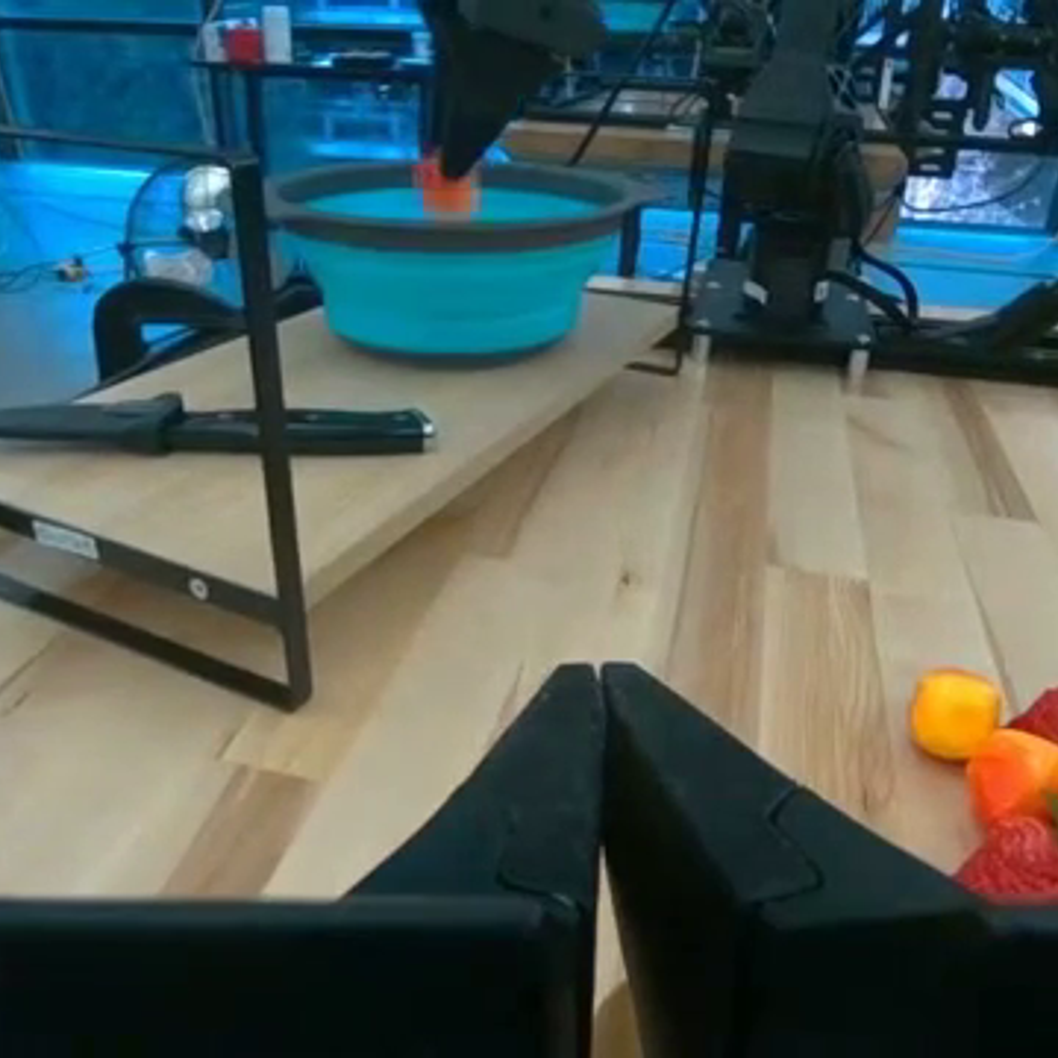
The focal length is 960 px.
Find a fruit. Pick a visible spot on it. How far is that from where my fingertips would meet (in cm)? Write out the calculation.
Where the fingertips would meet: at (612, 705), depth ≈ 11.0 cm
Fruit: at (959, 700), depth ≈ 30.8 cm
Forward = object depth - fingertip depth = 30.8 - 11.0 = 19.8 cm
Right of the fingertips ≈ 13.1 cm
Down from the fingertips ≈ 3.4 cm
Total distance = sqrt(forward^2 + right^2 + down^2) = sqrt(19.8^2 + 13.1^2 + 3.4^2) = 24.0 cm
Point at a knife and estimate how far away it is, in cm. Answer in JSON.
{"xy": [148, 427], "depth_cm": 39.5}
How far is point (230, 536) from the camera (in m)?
0.34
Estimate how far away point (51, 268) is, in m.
3.62
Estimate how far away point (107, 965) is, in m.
0.03
